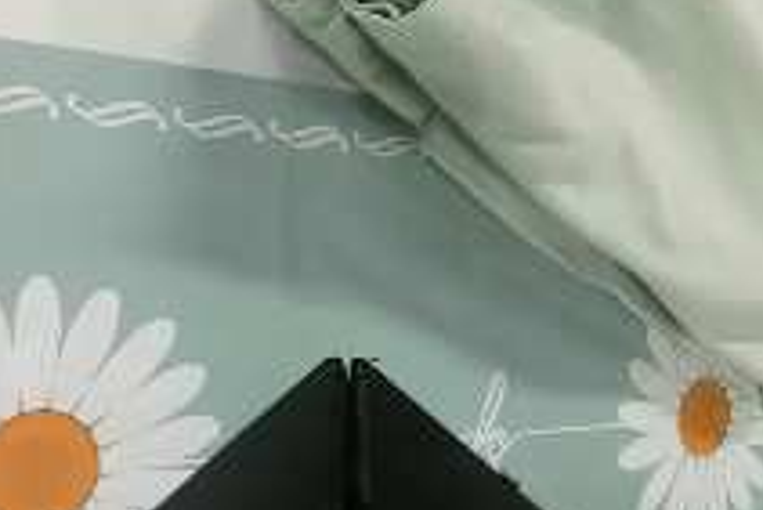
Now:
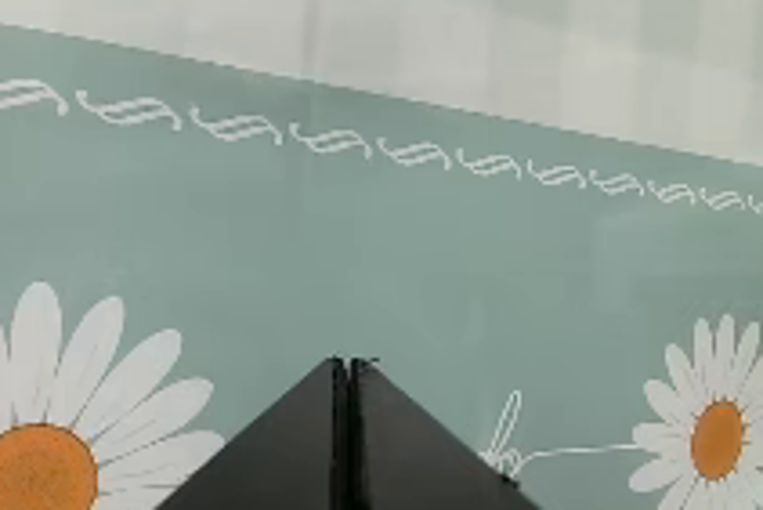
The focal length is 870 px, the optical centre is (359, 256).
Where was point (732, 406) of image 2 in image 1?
[717, 385]
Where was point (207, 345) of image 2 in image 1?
[200, 332]
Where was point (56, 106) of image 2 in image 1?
[48, 111]
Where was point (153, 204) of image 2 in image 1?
[143, 200]
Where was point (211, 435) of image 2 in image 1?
[207, 420]
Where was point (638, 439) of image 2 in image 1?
[624, 417]
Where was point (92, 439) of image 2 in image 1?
[93, 424]
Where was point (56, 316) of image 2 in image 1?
[54, 307]
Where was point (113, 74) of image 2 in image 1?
[101, 80]
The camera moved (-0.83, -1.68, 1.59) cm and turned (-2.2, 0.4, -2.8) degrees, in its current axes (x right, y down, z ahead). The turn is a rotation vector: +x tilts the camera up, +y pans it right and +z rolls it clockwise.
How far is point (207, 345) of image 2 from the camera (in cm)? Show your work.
Same point in image 1: (200, 332)
Lens distortion: small
Without the rotation = (200, 332) rotated by (2.2, -0.4, 2.8) degrees = (191, 291)
Parallax in y = 291 - 345 = -54 px
Pixels from centre = 291 - 256 = 35 px
Depth = (focal length * move down - pixels from centre * move ahead) / parallax = (870 * (-1.68) - 35 * 1.59) / (-54) = (-1461.6 - 55.65) / (-54) = -1517.25 / (-54) = 28.1 cm
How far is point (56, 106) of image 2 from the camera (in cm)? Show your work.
Same point in image 1: (48, 111)
Lens distortion: small
Without the rotation = (48, 111) rotated by (2.2, -0.4, 2.8) degrees = (47, 61)
Parallax in y = 61 - 106 = -45 px
Pixels from centre = 61 - 256 = -195 px
Depth = (focal length * move down - pixels from centre * move ahead) / parallax = (870 * (-1.68) - (-195) * 1.59) / (-45) = (-1461.6 - (-310.05)) / (-45) = -1151.55 / (-45) = 25.6 cm
